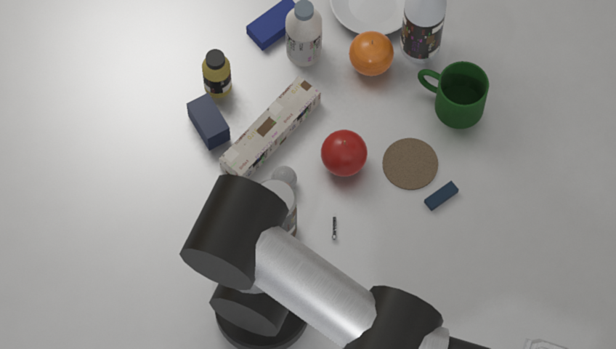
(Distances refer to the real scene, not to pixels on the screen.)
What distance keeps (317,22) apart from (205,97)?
0.676 feet

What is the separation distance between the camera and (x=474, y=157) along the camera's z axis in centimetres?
262.1

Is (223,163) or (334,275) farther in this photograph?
(223,163)

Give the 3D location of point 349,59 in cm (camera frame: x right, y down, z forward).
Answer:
(6.6, -18.0, 265.6)

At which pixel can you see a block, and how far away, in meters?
(270, 25), 2.683 meters

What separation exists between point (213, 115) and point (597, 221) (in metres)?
0.609

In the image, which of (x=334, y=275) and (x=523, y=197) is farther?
(x=523, y=197)

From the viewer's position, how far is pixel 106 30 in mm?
2707

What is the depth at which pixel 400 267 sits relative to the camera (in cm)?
254.9

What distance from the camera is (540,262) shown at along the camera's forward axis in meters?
2.553

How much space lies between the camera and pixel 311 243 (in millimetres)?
2564

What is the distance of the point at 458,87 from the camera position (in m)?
2.665

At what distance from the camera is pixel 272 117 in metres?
2.607

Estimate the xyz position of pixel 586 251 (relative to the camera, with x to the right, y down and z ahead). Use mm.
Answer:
(422, 117, 2560)

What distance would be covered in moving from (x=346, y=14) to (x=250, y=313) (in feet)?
1.931

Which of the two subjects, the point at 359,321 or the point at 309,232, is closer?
the point at 359,321

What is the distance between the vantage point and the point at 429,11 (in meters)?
2.545

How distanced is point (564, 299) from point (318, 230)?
1.257ft
